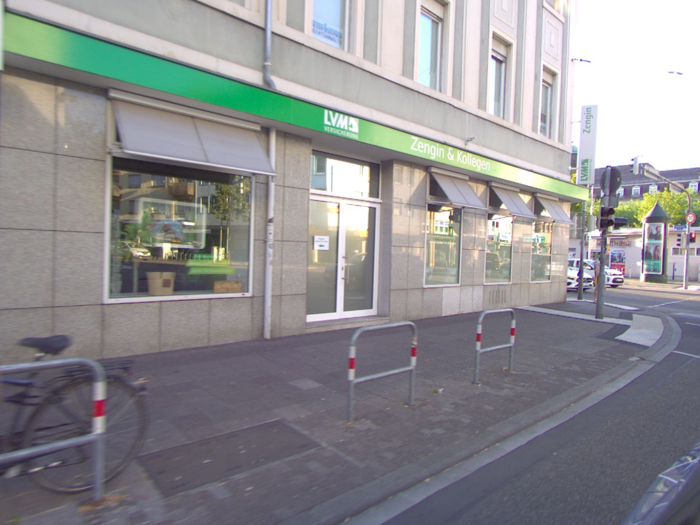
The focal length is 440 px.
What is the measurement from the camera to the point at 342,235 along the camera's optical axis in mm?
8513

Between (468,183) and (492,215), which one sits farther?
(492,215)

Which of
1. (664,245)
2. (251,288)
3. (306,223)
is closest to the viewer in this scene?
(251,288)

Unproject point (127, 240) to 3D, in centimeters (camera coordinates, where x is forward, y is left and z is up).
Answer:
(553, 290, 27)

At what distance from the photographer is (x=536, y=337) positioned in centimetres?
820

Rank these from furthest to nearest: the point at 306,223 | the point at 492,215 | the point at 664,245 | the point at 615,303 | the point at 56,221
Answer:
the point at 664,245 → the point at 615,303 → the point at 492,215 → the point at 306,223 → the point at 56,221

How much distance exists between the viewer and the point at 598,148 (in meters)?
14.7

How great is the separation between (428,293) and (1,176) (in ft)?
25.6

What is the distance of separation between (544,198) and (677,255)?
100 ft

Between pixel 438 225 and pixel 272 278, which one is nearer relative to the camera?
pixel 272 278

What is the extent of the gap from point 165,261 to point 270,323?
3.98 m

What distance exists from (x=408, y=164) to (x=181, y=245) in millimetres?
5014

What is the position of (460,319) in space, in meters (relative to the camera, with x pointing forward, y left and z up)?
(9.61, -2.37, -1.18)

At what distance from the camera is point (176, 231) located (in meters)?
6.51

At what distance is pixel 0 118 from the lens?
4.48 meters

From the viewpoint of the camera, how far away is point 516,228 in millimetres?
12518

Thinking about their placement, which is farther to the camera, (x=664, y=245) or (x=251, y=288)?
(x=664, y=245)

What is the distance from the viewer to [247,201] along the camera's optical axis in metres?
6.90

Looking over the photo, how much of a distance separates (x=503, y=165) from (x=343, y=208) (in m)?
4.77

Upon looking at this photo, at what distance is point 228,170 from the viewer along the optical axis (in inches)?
252

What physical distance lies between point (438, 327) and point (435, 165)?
11.2 ft

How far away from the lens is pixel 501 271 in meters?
12.2

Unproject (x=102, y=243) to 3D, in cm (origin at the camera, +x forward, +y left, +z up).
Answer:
(625, 366, 27)
